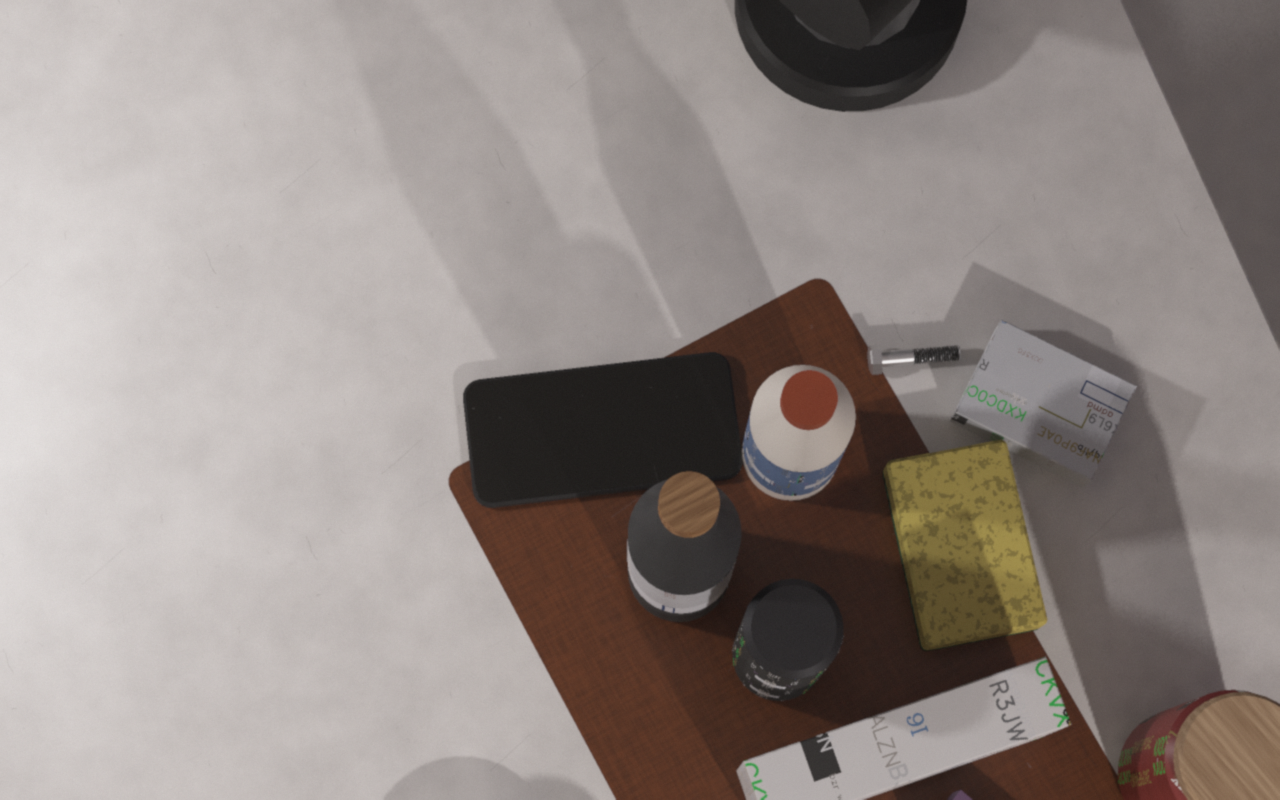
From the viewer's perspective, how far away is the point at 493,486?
134.3 centimetres

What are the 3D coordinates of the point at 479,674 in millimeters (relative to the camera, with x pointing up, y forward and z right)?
(-159, 1328, -93)

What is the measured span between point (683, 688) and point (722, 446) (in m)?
0.144

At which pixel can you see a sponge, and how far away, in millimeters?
(964, 545), 1318 millimeters

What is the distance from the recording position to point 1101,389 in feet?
4.397

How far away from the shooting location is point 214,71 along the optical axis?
1.408 meters

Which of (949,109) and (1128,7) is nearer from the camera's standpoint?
(949,109)

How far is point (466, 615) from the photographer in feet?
4.381

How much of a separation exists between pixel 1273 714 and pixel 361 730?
0.508m

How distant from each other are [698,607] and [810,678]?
9.6 centimetres

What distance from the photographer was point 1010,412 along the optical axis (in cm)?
133.7

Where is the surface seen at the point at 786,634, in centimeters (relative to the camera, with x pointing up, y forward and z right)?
(-12.3, 119.9, 7.7)

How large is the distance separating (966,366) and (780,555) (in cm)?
16.1

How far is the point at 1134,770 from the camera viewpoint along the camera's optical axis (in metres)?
1.267

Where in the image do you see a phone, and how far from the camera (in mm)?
(600, 429), 1351 mm

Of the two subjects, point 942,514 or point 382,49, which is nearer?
point 942,514

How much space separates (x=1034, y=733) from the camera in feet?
4.051

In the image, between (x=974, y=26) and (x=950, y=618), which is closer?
(x=950, y=618)

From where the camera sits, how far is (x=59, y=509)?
53.06 inches
